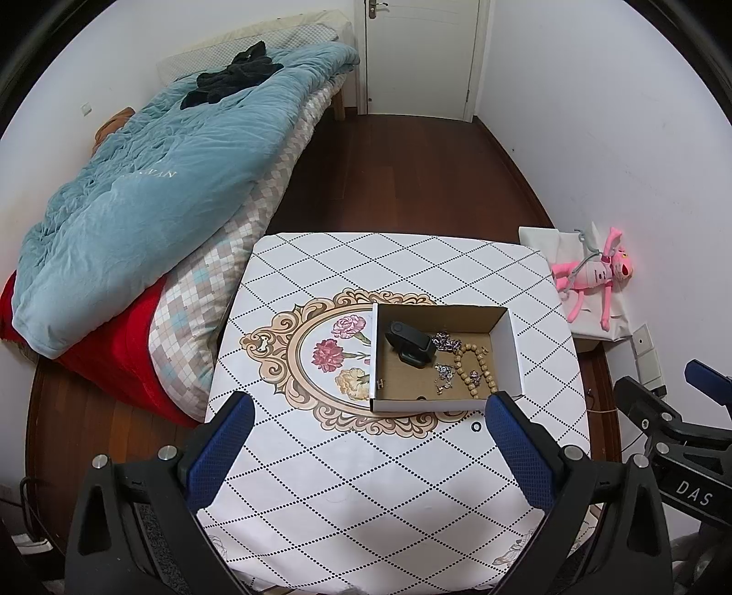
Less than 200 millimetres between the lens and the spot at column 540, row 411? No
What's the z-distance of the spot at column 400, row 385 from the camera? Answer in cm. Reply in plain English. From where the picture was taken, the spot at column 400, row 385 is about 35.8 centimetres away.
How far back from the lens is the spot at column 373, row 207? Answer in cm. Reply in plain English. The spot at column 373, row 207 lies at roughly 121.8 centimetres from the camera.
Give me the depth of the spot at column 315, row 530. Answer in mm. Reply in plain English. From the lens, the spot at column 315, row 530 is about 260 millimetres away.
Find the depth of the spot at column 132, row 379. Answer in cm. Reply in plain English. The depth of the spot at column 132, row 379 is 38.9 centimetres.
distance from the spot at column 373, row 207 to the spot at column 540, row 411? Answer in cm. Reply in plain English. The straight-line distance between the spot at column 373, row 207 and the spot at column 540, row 411 is 110.5 centimetres.
